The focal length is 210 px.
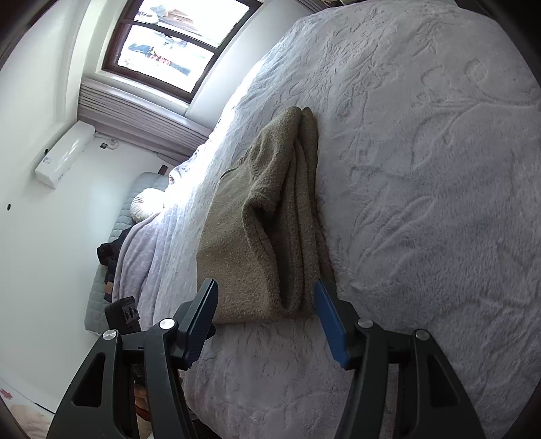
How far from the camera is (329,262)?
0.451 feet

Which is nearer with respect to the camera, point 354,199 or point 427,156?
point 427,156

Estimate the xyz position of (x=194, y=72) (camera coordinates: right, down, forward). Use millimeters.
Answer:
(-777, -1740, 1711)

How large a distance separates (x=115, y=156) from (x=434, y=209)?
2791mm

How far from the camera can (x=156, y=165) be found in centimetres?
227.7

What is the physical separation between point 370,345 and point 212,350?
0.234 metres

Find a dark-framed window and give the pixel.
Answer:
(175,47)

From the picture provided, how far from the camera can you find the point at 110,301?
1085 millimetres

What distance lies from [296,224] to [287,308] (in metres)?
0.064

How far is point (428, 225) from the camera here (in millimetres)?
80

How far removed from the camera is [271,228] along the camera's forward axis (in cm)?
17.7

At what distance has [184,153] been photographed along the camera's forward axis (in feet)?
7.659

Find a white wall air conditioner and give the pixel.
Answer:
(64, 148)

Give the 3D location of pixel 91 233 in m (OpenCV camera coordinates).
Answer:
(-1.641, 0.034, 1.461)

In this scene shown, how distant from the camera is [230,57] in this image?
1.404 meters

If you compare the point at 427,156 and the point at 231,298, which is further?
the point at 231,298

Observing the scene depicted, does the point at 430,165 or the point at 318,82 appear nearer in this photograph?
the point at 430,165

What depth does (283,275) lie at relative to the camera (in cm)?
15.3

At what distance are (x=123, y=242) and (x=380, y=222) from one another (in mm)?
1476
